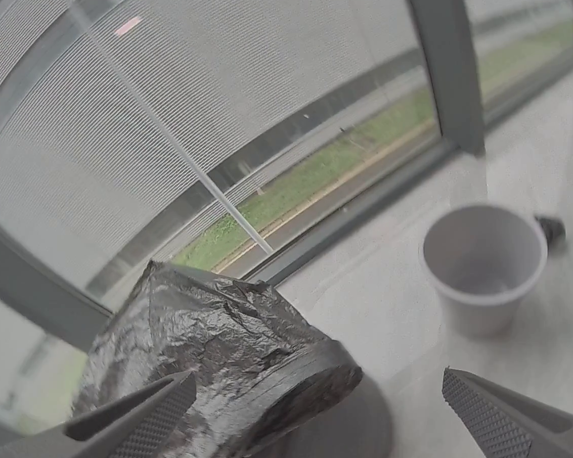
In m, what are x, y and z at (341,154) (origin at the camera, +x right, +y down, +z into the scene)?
(0.176, -0.244, 0.832)

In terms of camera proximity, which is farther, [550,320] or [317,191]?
[317,191]

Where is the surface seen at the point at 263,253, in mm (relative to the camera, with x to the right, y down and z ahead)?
(-82, 83, 919)

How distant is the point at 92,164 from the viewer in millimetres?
607

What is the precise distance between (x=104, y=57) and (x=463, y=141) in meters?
1.13

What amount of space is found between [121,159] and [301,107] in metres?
0.51

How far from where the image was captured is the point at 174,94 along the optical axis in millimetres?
602

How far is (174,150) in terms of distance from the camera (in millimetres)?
669

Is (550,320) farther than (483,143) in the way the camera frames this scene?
No

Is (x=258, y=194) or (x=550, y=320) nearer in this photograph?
(x=550, y=320)

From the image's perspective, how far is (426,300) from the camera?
59.4cm

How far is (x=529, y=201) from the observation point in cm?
58.5

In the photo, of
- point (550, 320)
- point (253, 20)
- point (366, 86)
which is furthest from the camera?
point (366, 86)

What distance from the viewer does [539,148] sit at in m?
0.67

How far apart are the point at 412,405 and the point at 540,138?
103.1 centimetres

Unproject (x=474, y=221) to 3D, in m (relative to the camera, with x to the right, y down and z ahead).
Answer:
(0.383, -0.021, 0.460)

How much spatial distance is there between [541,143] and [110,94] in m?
1.36

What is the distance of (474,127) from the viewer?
73.4 centimetres

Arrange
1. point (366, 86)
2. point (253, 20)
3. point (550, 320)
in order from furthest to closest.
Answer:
point (366, 86), point (253, 20), point (550, 320)

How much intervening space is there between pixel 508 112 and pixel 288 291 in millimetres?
1185

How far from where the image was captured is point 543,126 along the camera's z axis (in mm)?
716

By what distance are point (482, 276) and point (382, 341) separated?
0.30 meters

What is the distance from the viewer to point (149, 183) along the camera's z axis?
0.69 m
